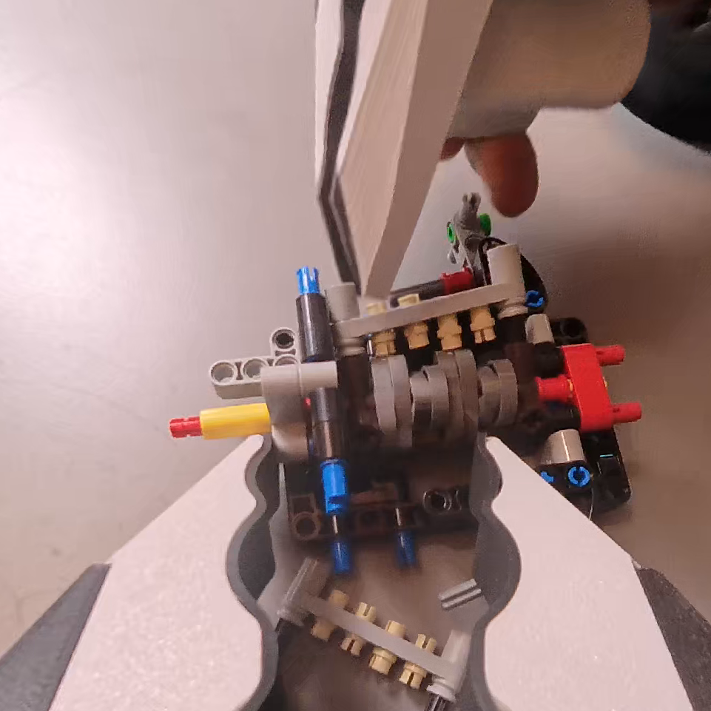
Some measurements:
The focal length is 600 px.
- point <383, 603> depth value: 5.5 in.
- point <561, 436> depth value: 5.5 in.
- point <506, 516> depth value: 3.9 in.
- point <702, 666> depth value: 2.7 in.
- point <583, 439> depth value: 5.9 in.
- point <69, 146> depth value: 8.5 in.
